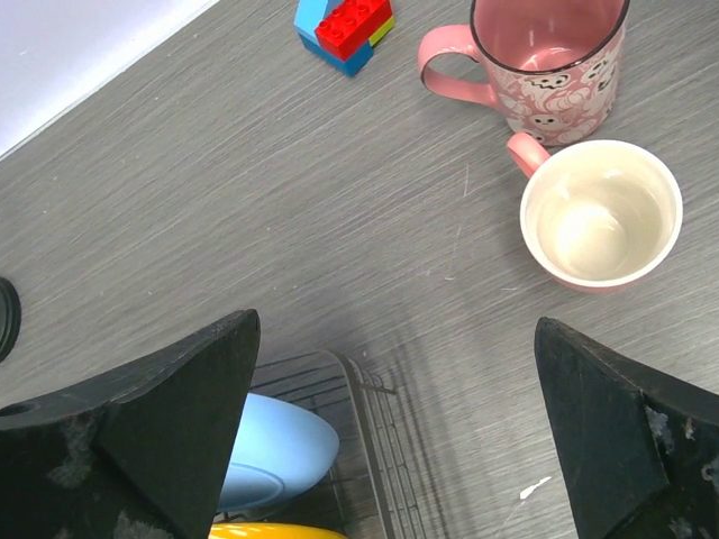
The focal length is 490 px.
Compared with the light-blue plate located at (285,440), which side is the patterned pink mug on in the image, left or right? right
Picture the gripper moving 20 cm forward the way it points: would its fingertips end up short of the patterned pink mug? Reply YES or NO. YES.
